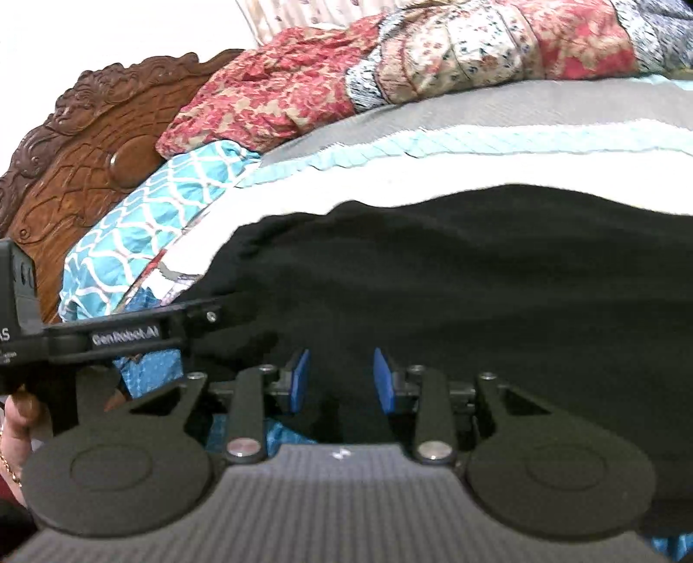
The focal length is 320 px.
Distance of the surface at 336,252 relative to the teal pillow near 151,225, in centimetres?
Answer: Approximately 55.4 centimetres
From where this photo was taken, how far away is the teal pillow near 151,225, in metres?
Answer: Approximately 0.636 metres
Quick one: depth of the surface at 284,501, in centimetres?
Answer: Approximately 4.3 centimetres
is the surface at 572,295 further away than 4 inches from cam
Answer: Yes
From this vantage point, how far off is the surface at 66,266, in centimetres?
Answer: Approximately 63.0 centimetres
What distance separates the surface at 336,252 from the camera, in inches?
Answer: Approximately 11.3 inches
